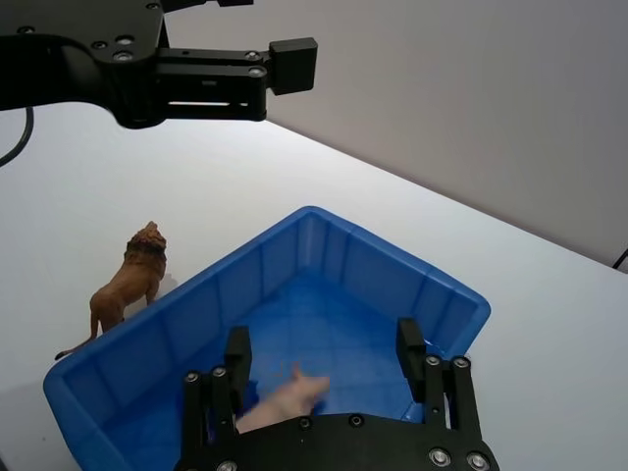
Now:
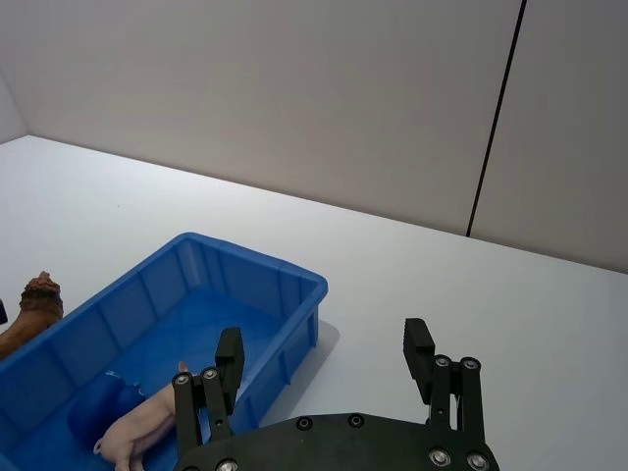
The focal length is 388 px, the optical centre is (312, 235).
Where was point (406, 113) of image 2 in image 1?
[590, 110]
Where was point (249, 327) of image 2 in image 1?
[367, 330]
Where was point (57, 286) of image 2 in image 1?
[164, 240]
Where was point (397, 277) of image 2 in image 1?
[536, 303]
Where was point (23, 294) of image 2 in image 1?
[129, 245]
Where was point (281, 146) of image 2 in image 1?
[407, 121]
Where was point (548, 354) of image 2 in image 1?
out of view
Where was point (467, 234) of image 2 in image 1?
[615, 265]
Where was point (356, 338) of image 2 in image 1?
[493, 371]
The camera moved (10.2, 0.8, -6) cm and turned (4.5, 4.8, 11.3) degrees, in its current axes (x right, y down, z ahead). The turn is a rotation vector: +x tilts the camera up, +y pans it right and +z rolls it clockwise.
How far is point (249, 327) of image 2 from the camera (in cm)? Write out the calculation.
Match in image 1: (367, 330)
Lens distortion: small
With the camera's turn undone = (367, 330) rotated by (-4.5, -4.8, -11.3) degrees = (356, 352)
Disparity in x = 356 - 249 = 107 px
Pixels from centre = 356 - 312 = 44 px
Depth = (focal length × move right - pixels from centre × move ahead) / disparity = (388 × 10.2 - 44 × (-6)) / 107 = (3957.6 - (-264)) / 107 = 4221.6 / 107 = 39.5 cm
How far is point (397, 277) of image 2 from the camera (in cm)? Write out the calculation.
Match in image 1: (536, 303)
Lens distortion: small
With the camera's turn undone = (536, 303) rotated by (-4.5, -4.8, -11.3) degrees = (509, 290)
Disparity in x = 509 - 397 = 112 px
Pixels from centre = 509 - 312 = 197 px
Depth = (focal length × move right - pixels from centre × move ahead) / disparity = (388 × 10.2 - 197 × (-6)) / 112 = (3957.6 - (-1182)) / 112 = 5139.6 / 112 = 45.9 cm
